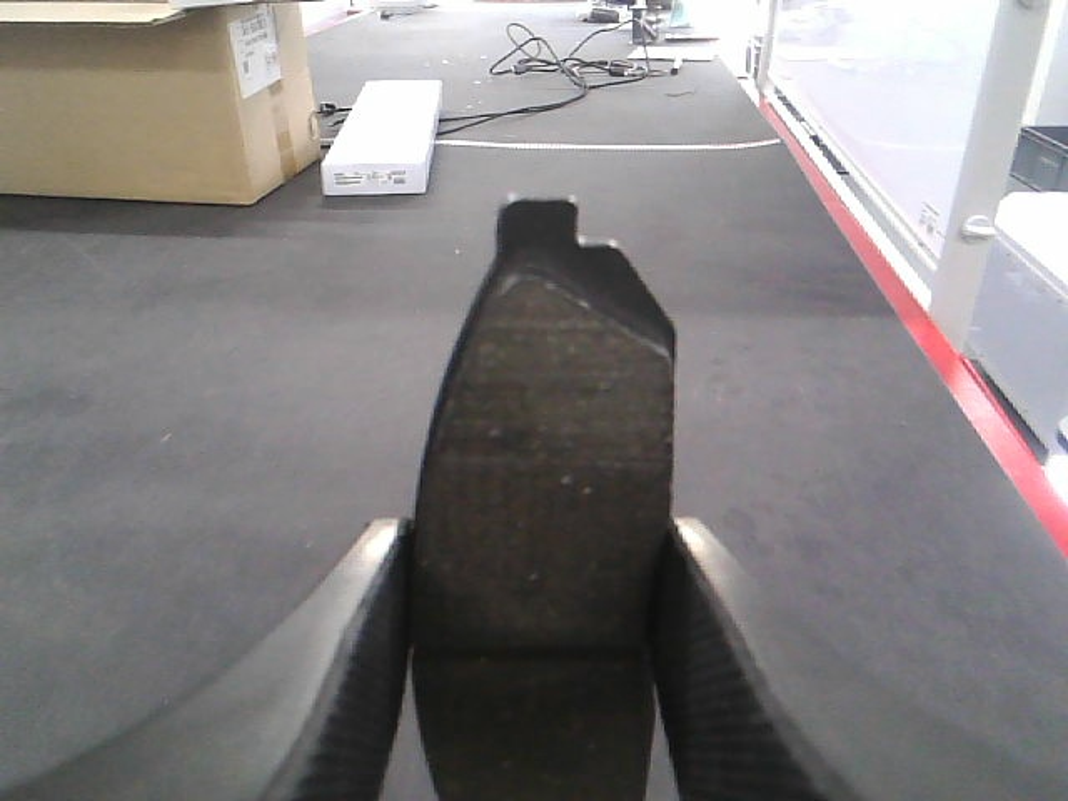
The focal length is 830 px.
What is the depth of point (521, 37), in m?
2.388
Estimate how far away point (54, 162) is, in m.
1.095
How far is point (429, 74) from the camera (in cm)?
192.5
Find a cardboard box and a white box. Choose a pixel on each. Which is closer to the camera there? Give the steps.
Cardboard box: at (136, 100), depth ≈ 103.5 cm
White box: at (379, 154), depth ≈ 113.9 cm
Depths: 103.5 < 113.9
Answer: cardboard box
